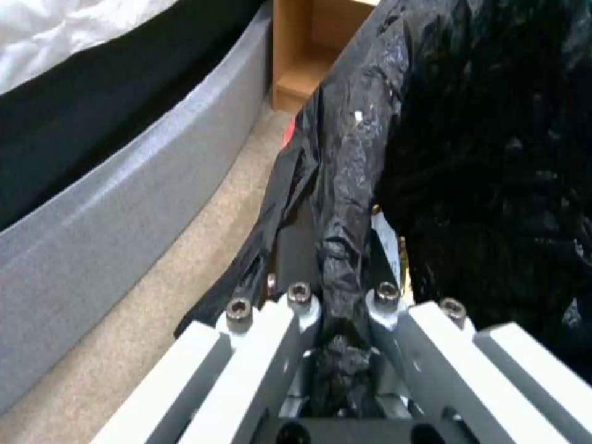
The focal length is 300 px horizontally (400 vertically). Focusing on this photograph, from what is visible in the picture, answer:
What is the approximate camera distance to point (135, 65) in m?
0.48

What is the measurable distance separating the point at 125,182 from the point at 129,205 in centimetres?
3.4

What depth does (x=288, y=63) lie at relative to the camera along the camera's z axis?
0.93m

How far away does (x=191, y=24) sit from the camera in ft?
1.90

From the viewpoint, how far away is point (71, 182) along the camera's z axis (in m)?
0.45

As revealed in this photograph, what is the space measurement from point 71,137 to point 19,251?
131 mm

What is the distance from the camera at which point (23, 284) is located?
1.300 feet

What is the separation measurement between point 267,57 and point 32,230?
2.149 ft

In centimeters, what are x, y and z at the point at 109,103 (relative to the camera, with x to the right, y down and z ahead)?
(-28.7, -13.6, 46.0)

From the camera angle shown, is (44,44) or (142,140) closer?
(44,44)

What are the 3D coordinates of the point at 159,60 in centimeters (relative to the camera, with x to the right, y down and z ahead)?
(-24.0, -21.2, 52.6)

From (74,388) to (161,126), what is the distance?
1.148 feet

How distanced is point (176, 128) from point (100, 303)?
264 millimetres

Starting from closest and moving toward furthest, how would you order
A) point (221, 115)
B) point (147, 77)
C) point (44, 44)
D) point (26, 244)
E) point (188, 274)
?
point (44, 44) < point (26, 244) < point (147, 77) < point (188, 274) < point (221, 115)

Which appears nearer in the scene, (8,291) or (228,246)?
(8,291)

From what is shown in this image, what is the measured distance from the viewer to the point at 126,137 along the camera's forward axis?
19.81 inches

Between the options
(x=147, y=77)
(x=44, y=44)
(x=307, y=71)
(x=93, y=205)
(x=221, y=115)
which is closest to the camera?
(x=44, y=44)

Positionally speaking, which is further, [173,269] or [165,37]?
[173,269]

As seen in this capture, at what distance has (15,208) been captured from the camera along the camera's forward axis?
0.39 metres

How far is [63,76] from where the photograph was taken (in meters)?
0.39

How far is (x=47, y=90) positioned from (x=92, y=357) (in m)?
0.31

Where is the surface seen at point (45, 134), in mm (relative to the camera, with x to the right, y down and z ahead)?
(-330, -86, 393)

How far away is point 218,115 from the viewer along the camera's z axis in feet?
2.14
